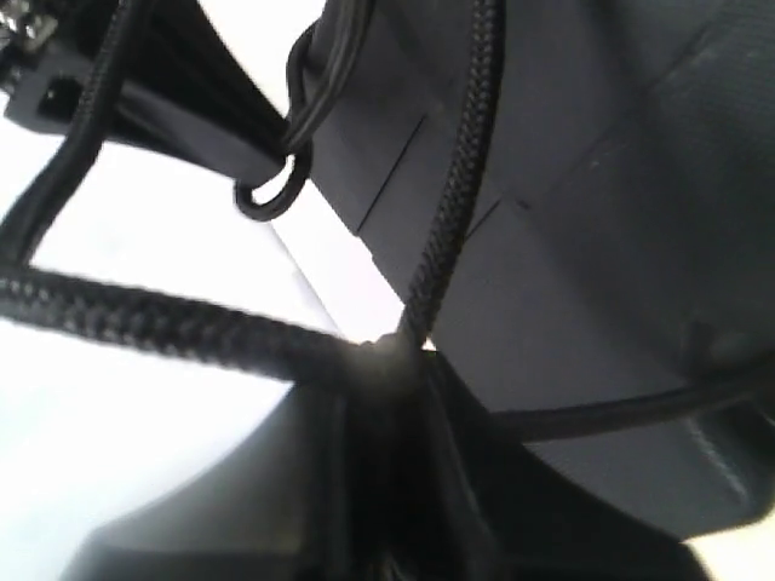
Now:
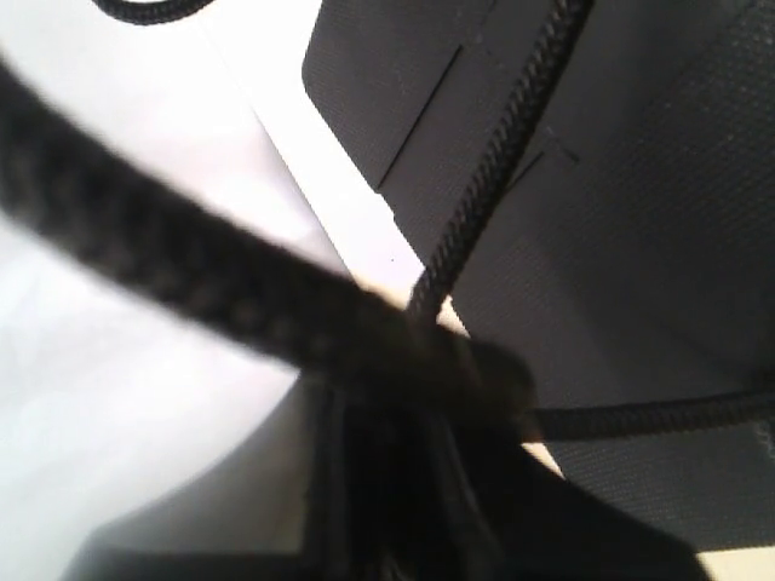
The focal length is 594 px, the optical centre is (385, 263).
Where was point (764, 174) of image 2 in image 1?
[673, 218]
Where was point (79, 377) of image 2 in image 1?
[72, 421]
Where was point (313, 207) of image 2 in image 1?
[292, 249]
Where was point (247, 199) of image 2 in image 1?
[229, 244]
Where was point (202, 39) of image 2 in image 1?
hidden
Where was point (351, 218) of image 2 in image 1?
[329, 259]
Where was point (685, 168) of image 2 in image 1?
[613, 213]
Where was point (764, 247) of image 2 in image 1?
[679, 276]
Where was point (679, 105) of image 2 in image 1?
[604, 163]
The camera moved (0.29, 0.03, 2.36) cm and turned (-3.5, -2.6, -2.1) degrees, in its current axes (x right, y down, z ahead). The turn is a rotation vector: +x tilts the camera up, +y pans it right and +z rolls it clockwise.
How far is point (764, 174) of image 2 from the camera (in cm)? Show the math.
Match in image 1: (673, 218)
Lens distortion: small
With the camera's turn undone = (673, 218) rotated by (3.5, 2.6, 2.1) degrees = (711, 191)
Shift in x = 711 - 764 = -53 px
Pixels from centre = 711 - 385 = 326 px
Depth = (focal length * move right - pixels from centre * move ahead) / shift = (594 * 0.29 - 326 * 2.36) / (-53) = (172.26 - 769.36) / (-53) = -597.1 / (-53) = 11.3 cm
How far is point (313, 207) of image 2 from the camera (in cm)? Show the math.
Match in image 1: (292, 249)
Lens distortion: small
With the camera's turn undone = (292, 249) rotated by (3.5, 2.6, 2.1) degrees = (320, 210)
Shift in x = 320 - 313 = 7 px, too small to triangulate
Depth by eye ≈ 40.5 cm
